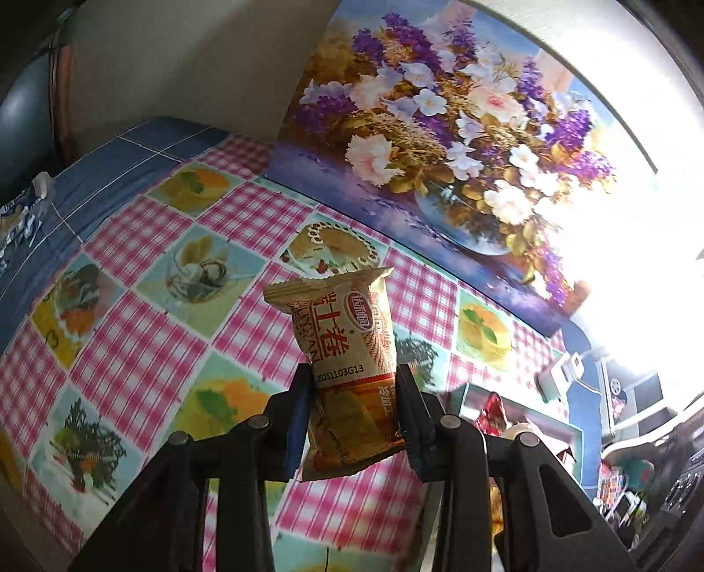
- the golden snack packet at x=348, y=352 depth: 10 centimeters
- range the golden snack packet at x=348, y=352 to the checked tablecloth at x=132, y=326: 24 centimeters
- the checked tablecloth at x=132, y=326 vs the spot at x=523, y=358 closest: the checked tablecloth at x=132, y=326
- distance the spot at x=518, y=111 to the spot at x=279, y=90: 40 centimeters
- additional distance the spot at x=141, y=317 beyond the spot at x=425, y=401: 12 centimeters
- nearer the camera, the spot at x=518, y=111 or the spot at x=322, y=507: the spot at x=322, y=507
